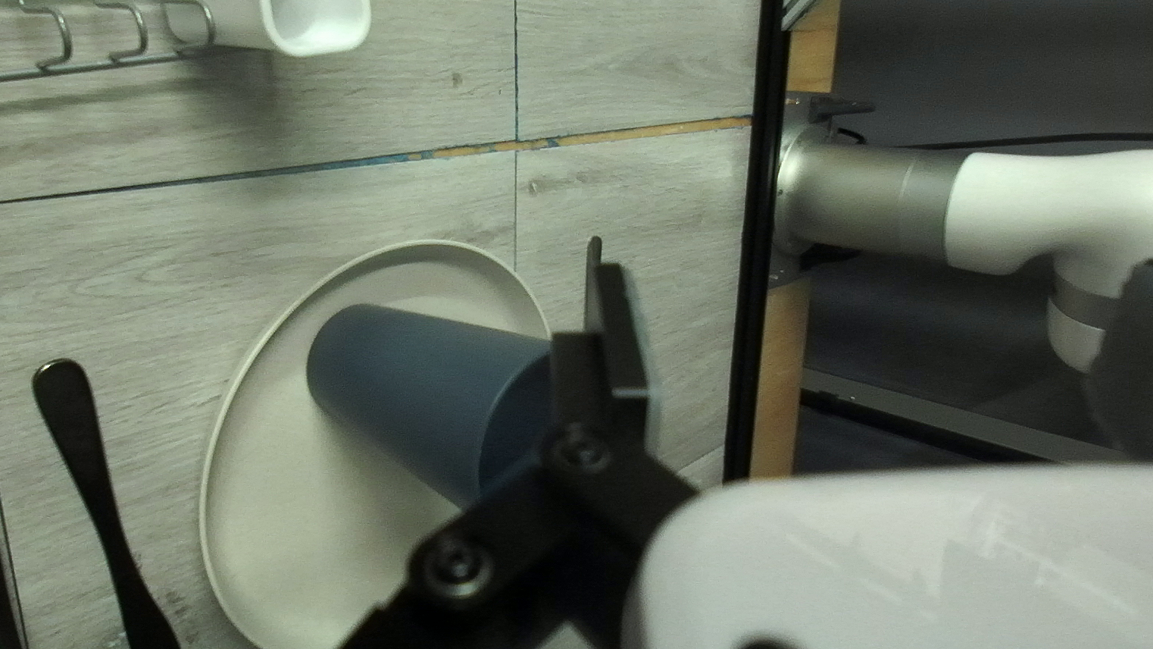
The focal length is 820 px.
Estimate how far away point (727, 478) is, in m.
0.816
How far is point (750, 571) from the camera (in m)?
0.076
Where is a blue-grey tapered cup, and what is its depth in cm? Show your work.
Pixel: (438, 382)
Edges: (412, 471), (444, 318)
Size in pixels = sqrt((444 - 412)^2 + (471 - 318)^2) = 156 px
Real size: about 7.2 cm
Distance = focal length * real size / size in pixels = 820 * 7.2 / 156 = 37.8 cm
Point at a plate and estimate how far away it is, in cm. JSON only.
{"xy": [317, 515], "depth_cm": 45.9}
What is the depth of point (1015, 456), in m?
0.935
